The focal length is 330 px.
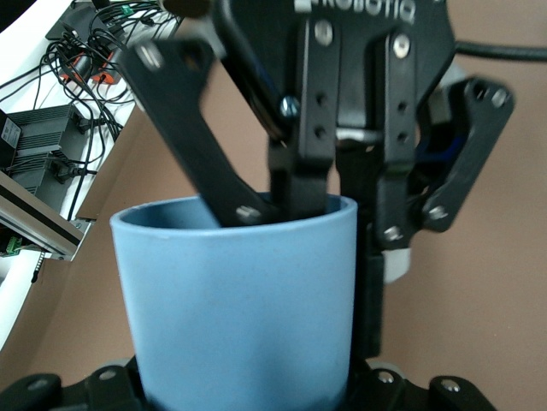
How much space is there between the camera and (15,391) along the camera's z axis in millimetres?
98

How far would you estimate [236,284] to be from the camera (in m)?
0.08

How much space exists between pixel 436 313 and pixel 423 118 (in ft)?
1.12

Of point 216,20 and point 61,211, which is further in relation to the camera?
point 61,211

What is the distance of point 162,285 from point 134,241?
0.042 ft

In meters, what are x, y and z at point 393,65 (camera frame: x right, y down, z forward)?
(0.037, -0.045, 0.104)

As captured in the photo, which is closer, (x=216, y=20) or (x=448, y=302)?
(x=216, y=20)

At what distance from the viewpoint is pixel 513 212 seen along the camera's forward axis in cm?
45.3

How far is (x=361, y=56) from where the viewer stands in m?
0.10

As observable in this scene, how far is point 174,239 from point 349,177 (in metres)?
0.07

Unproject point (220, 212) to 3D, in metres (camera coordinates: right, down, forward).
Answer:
(-0.016, 0.001, 0.095)

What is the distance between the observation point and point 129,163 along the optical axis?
1.970 feet

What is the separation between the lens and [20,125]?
2.090ft

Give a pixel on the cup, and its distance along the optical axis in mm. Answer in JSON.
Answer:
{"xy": [238, 300], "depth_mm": 79}

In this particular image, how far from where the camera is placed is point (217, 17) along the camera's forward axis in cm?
9.5

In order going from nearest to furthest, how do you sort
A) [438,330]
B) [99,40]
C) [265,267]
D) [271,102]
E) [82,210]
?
[265,267], [271,102], [438,330], [82,210], [99,40]

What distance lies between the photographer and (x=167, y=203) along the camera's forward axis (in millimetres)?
122
